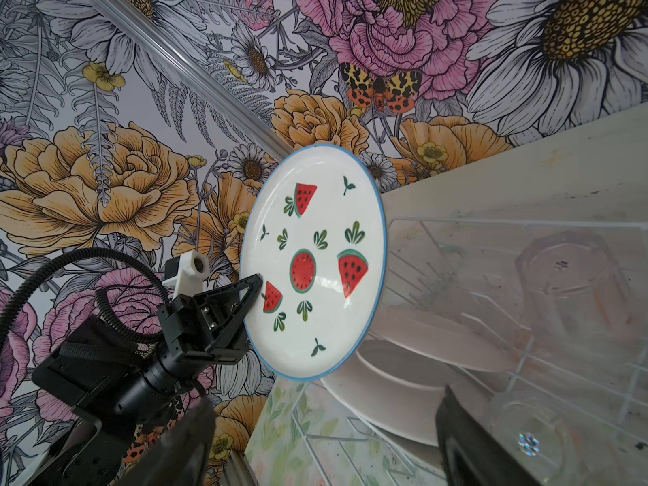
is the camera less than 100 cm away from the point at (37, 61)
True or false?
True

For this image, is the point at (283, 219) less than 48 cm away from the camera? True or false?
True

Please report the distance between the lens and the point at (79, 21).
60.3 cm

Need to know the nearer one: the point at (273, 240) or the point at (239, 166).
The point at (273, 240)

